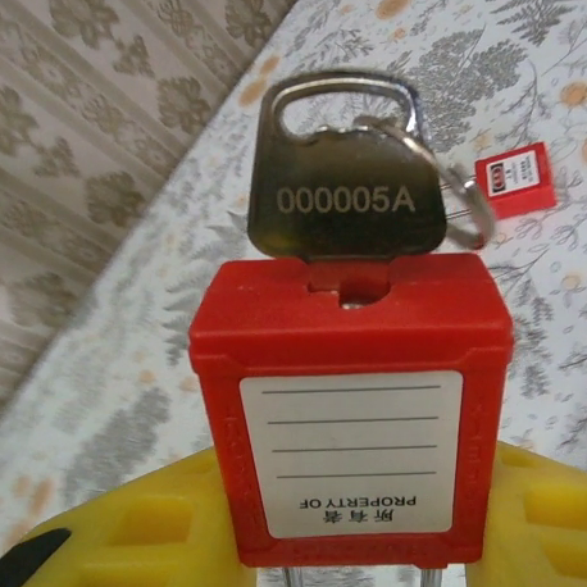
Input: Which is horizontally closer to the left edge of the image, the small red tag located at 515,180 or the key located at 336,195?
Output: the key
Input: If I drag the red plastic block-shaped padlock located at 356,417 straight toward the small red tag located at 515,180, which way does it move in the image, left or right?
Output: right
Input: Relative to the small red tag located at 515,180, does the white lined label located at 356,451 belong to the background or the foreground of the shot?
Output: the foreground
Input: Would the small red tag located at 515,180 lead if the white lined label located at 356,451 and the small red tag located at 515,180 got reeled in toward the camera together?
Output: no
